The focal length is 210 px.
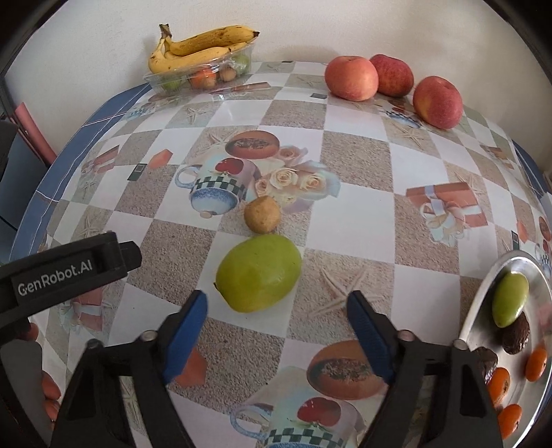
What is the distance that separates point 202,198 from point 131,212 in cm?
7.8

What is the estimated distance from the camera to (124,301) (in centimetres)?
13.0

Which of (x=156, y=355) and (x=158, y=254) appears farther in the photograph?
(x=158, y=254)

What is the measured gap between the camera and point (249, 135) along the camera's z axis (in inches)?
7.51

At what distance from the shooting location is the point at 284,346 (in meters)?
0.113

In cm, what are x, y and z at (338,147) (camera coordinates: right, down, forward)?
(5.8, -8.1, 17.4)

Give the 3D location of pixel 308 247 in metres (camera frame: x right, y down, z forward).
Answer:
(0.022, 0.007, 0.140)

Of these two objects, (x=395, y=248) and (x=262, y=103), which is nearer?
(x=395, y=248)

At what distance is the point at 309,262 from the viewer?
0.444 ft

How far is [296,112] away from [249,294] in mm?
196

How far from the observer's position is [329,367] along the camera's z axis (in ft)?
0.345

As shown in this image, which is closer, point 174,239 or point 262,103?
point 174,239

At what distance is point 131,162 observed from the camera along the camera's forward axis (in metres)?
0.200

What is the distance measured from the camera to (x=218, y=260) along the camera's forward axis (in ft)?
0.463

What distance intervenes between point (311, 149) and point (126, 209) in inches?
7.33

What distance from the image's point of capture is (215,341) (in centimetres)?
11.7

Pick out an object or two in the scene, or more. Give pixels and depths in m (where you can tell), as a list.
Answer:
- clear plastic tray (204, 74)
- steel plate (483, 303)
- small brown kiwi (262, 214): 0.131 m
- green mango (258, 273): 0.101 m

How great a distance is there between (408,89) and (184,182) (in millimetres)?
325
